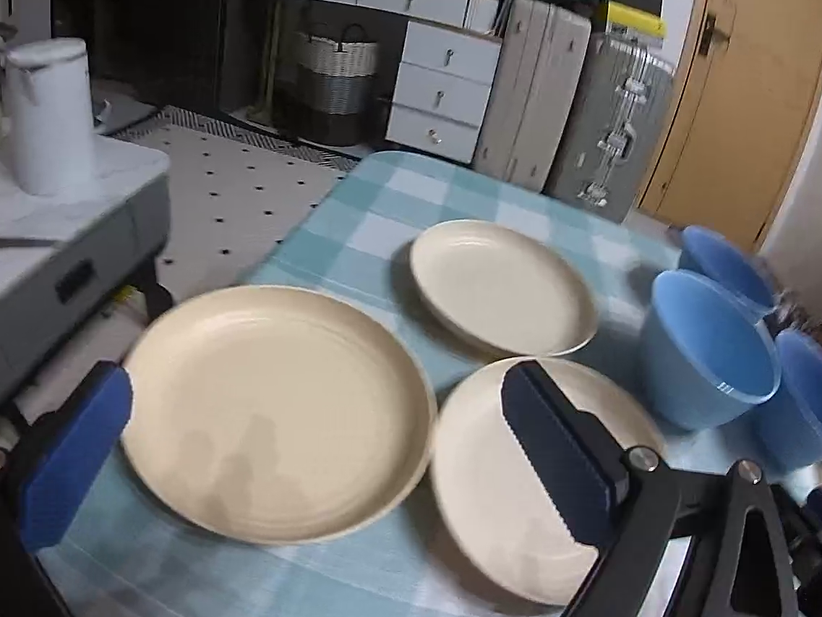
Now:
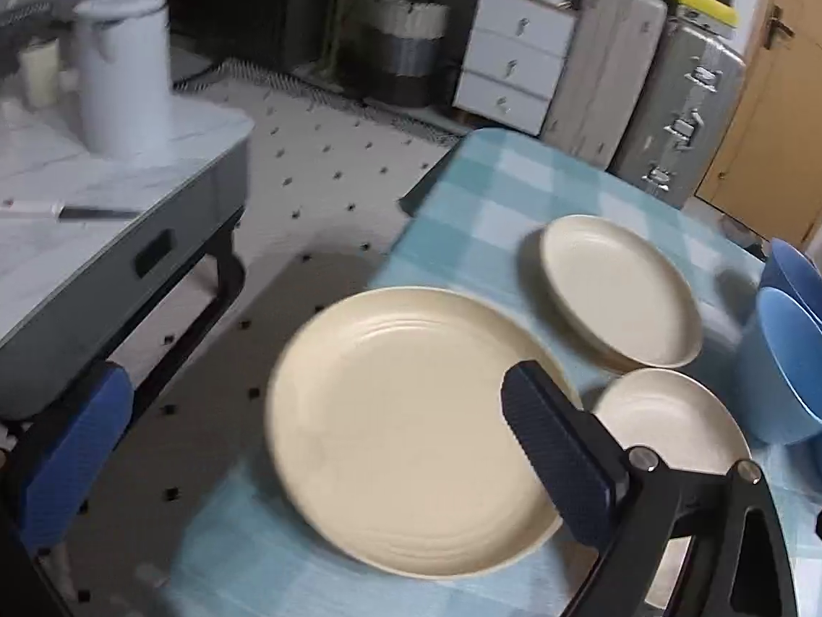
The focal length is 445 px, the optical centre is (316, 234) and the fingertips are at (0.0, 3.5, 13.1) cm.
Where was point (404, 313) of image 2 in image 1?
[252, 310]
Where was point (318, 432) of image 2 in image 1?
[164, 420]
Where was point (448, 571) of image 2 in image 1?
[285, 540]
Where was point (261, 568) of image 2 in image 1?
[125, 540]
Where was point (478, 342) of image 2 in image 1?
[330, 336]
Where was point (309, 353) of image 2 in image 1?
[158, 349]
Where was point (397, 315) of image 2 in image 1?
[246, 312]
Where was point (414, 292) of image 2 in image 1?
[269, 291]
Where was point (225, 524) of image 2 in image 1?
[95, 501]
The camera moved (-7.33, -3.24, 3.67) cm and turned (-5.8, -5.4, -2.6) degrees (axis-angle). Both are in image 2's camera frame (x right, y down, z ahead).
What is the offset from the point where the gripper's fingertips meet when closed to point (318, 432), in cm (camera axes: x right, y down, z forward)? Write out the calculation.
Same point in image 1: (164, 420)
Lens distortion: too large to triangulate
Depth by eye ≈ 23.7 cm
Right of the camera ≈ 0.1 cm
Down from the camera ≈ 11.3 cm
Offset = (right, down, depth) - fingertips = (0.1, 11.3, 23.7) - (0.0, 3.5, 13.1) = (0.1, 7.8, 10.6) cm
Would closing now pinch that exact spot? no
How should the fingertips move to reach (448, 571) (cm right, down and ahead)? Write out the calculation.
Same point in image 1: (285, 540)
Lens distortion: too large to triangulate
Depth by eye ≈ 16.8 cm
Right of the camera ≈ 6.6 cm
Down from the camera ≈ 16.9 cm
Offset = (right, down, depth) - fingertips = (6.6, 16.9, 16.8) - (0.0, 3.5, 13.1) = (6.6, 13.4, 3.7) cm
Would closing now pinch that exact spot? no
